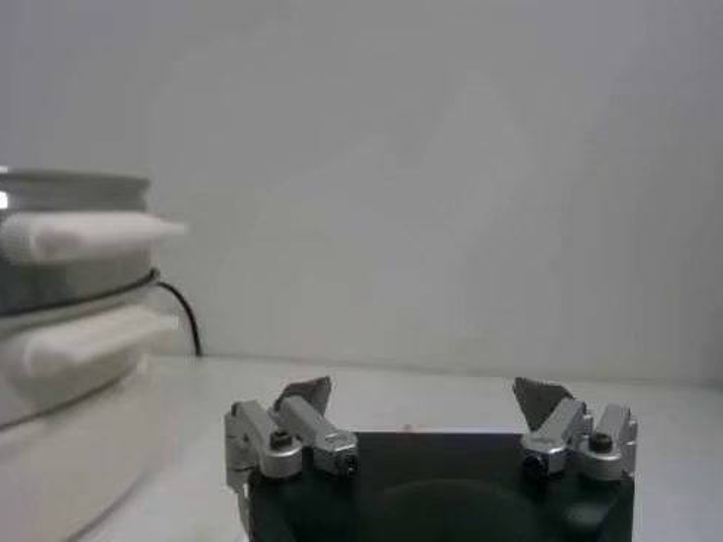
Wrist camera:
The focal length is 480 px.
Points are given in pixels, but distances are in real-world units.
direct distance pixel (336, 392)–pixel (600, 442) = 0.404 meters
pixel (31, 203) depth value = 0.263 meters
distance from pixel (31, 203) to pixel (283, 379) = 0.349 meters
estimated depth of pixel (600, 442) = 0.143 meters
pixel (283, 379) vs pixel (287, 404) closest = pixel (287, 404)
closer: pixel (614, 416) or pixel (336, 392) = pixel (614, 416)
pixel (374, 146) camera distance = 0.557 meters
